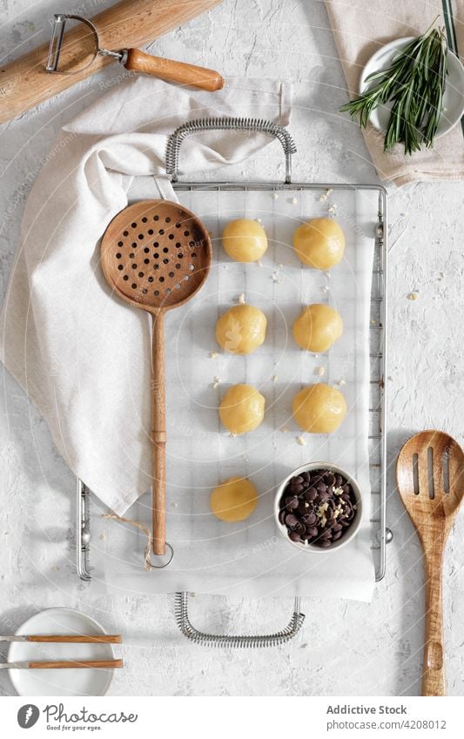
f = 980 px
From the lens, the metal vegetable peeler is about 879 mm away.
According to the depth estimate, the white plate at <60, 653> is 942 mm from the camera.
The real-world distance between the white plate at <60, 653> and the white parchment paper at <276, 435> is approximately 295 mm.
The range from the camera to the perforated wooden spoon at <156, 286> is 912 mm.
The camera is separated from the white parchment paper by 928 mm.
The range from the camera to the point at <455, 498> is 934 mm.
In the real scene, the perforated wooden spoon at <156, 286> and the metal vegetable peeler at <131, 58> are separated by 205 mm, point to point.
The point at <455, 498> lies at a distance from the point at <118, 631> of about 347 mm.
